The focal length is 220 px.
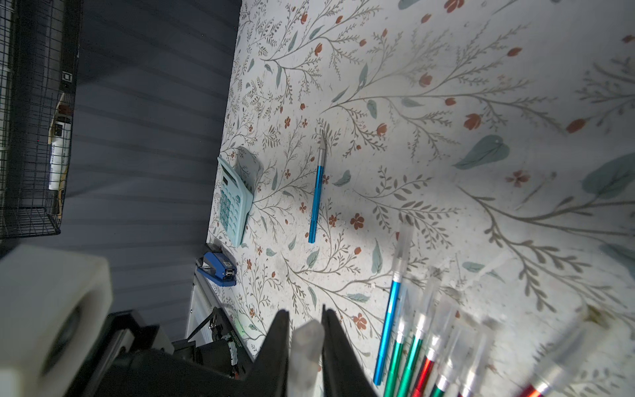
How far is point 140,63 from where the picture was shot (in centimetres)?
48.5

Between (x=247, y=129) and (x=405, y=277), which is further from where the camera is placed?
(x=247, y=129)

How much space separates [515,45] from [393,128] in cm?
9.6

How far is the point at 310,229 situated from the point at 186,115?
46.3 cm

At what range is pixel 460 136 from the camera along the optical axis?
176mm

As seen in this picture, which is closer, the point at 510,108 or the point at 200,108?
the point at 510,108

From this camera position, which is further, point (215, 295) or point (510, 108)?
point (215, 295)

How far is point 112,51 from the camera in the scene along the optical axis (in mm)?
457

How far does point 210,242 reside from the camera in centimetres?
57.6

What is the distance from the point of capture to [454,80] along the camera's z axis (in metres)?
0.182

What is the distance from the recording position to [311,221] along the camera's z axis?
28.8 centimetres

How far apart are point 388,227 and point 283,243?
17.4 cm

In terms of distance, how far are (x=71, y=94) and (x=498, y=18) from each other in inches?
20.68

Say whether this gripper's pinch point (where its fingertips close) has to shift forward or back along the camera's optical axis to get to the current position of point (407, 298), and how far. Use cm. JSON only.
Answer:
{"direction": "forward", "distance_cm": 9.8}

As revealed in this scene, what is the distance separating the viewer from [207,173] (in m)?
0.609

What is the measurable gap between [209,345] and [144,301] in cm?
29.9

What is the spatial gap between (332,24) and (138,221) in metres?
0.580

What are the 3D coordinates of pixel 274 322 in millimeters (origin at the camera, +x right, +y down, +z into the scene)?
(-12, 45, 83)

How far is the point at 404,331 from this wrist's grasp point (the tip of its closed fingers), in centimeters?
13.8

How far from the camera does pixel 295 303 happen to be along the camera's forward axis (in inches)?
12.13

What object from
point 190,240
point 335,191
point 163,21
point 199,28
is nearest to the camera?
point 335,191

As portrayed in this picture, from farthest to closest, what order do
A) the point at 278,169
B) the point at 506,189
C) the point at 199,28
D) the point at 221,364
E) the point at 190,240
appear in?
the point at 190,240 → the point at 199,28 → the point at 221,364 → the point at 278,169 → the point at 506,189

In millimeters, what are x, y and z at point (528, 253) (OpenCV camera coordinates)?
(142, 35, 142)

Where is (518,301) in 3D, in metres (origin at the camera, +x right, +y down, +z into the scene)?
(0.137, 0.064, 0.144)

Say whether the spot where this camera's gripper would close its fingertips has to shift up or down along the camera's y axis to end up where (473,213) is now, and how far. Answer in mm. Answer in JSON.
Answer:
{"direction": "up", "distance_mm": 38}

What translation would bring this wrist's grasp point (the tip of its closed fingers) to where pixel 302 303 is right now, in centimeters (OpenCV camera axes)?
(-0.6, 8.4, 20.2)

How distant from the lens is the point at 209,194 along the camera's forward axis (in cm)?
62.5
